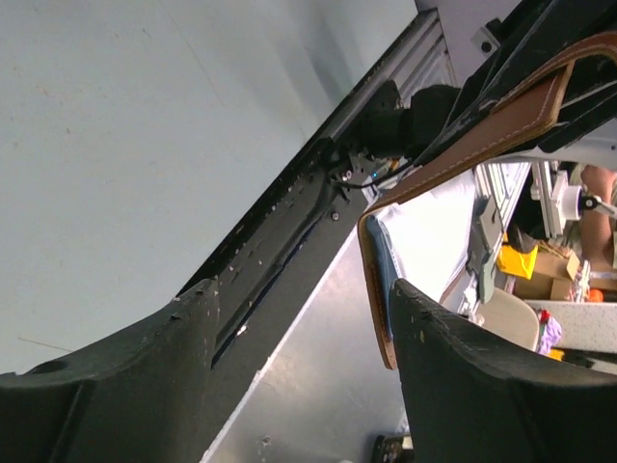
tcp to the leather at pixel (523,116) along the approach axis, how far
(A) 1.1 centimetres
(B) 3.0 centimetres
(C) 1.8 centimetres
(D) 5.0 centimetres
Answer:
B
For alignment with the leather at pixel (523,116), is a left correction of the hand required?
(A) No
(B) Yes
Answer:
A
